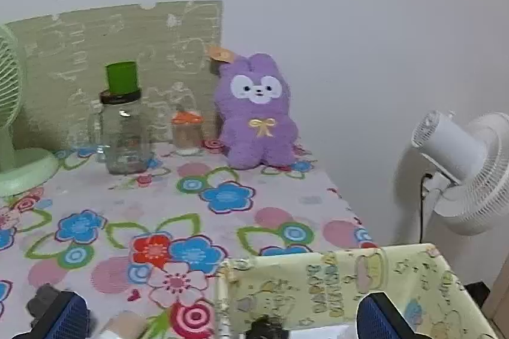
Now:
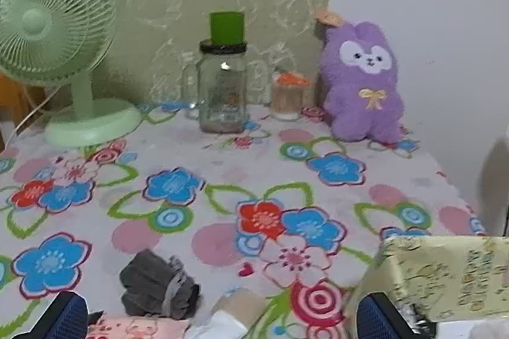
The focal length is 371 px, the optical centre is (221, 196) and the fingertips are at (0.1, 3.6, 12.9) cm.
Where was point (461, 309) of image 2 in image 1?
[320, 317]
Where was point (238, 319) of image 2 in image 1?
[121, 336]
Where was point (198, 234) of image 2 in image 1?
[97, 268]
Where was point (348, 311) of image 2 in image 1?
[212, 324]
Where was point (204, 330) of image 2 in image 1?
out of view
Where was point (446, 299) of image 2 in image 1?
[299, 308]
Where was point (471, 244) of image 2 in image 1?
[310, 259]
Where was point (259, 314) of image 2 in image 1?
[141, 331]
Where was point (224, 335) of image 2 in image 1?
out of view
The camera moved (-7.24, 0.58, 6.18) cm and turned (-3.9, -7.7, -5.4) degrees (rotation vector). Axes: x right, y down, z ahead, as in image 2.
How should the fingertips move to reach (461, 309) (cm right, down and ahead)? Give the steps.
Same point in image 1: (320, 317)
Lens distortion: too large to triangulate
Depth ~ 24.2 cm
Right of the camera ~ 19.3 cm
Down from the camera ~ 9.1 cm
Offset = (right, down, depth) - fingertips = (19.3, 9.1, 24.2) - (0.1, 3.6, 12.9) = (19.2, 5.5, 11.3) cm
If I closed now, would that point be between the fingertips? no
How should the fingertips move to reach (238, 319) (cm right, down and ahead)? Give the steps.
Same point in image 1: (121, 336)
Lens distortion: too large to triangulate
Depth ~ 26.9 cm
Right of the camera ~ 1.3 cm
Down from the camera ~ 9.3 cm
Offset = (right, down, depth) - fingertips = (1.3, 9.3, 26.9) - (0.1, 3.6, 12.9) = (1.2, 5.7, 14.0) cm
If I closed now, would that point be between the fingertips? no
